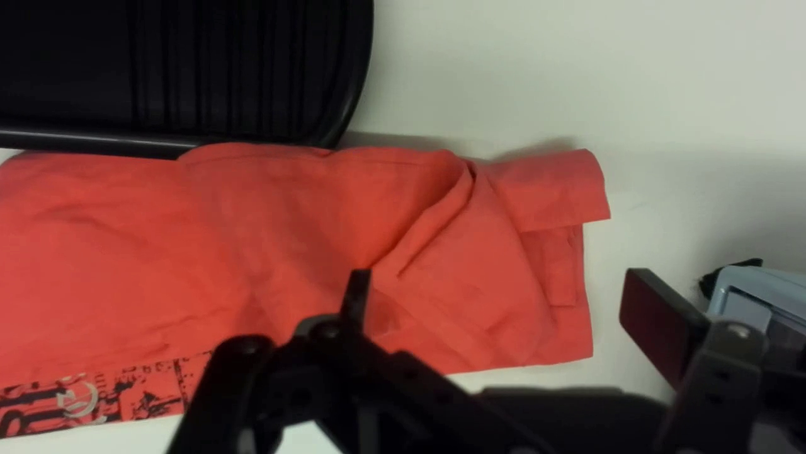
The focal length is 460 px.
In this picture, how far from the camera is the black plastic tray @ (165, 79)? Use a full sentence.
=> The black plastic tray @ (165, 79) has a depth from the camera of 262 mm.
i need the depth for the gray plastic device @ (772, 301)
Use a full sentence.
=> From the lens, the gray plastic device @ (772, 301) is about 250 mm away.
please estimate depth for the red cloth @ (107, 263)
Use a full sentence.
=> The camera sees the red cloth @ (107, 263) at a depth of 270 mm.
